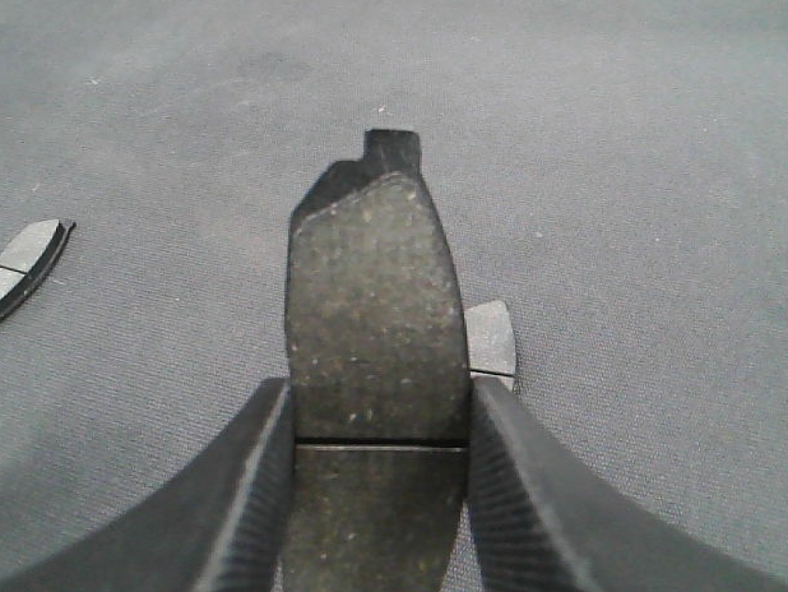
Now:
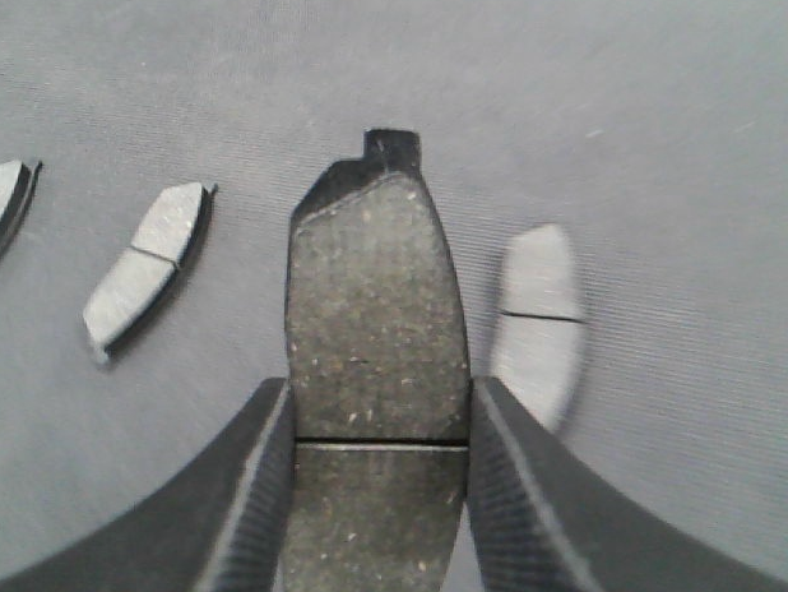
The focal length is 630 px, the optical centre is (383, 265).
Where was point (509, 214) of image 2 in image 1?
[465, 292]
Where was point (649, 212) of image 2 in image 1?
[577, 299]
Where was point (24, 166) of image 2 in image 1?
[61, 224]
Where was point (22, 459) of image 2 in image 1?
[24, 468]
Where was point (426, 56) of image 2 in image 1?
hidden
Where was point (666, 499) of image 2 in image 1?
hidden
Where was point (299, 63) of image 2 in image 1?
[304, 162]
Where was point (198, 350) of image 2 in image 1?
[193, 384]
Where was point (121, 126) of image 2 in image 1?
[148, 200]
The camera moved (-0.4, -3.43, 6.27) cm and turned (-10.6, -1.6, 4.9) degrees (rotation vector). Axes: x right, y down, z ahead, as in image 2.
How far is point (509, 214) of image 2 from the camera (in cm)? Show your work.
Same point in image 1: (465, 292)
Lens distortion: small
Corrected for the turn = (465, 292) rotated by (10.6, 1.6, -4.9) degrees = (481, 167)
Shift in y = 167 − 214 = -47 px
Pixels from centre = 167 − 265 = -98 px
Depth = (focal length × move down − pixels from centre × move ahead) ÷ shift = (630 × (-3.43) − (-98) × 6.27) ÷ (-47) = (-2160.9 − (-614.46)) ÷ (-47) = -1546.44 ÷ (-47) = 32.9 cm
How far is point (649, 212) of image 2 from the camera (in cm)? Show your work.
Same point in image 1: (577, 299)
Lens distortion: small
Corrected for the turn = (577, 299) rotated by (10.6, 1.6, -4.9) degrees = (596, 164)
Shift in x = 596 − 649 = -53 px
Pixels from centre = 596 − 383 = 213 px
Depth = (focal length × move right − pixels from centre × move ahead) ÷ shift = (630 × (-0.4) − 213 × 6.27) ÷ (-53) = (-252 − 1335.51) ÷ (-53) = -1587.51 ÷ (-53) = 30.0 cm
